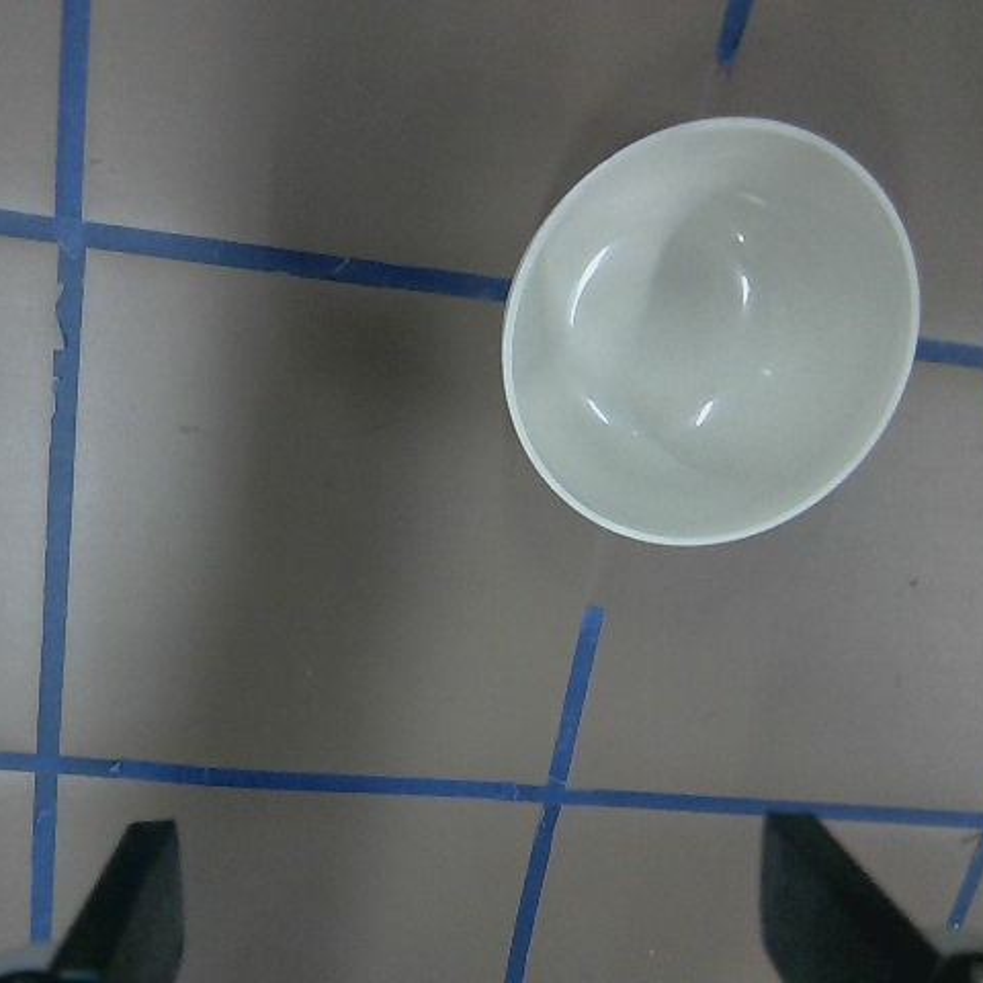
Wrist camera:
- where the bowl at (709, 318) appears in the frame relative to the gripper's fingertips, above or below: above
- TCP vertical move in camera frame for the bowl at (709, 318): up
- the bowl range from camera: 15.7 in
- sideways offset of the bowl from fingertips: 4.7 in right
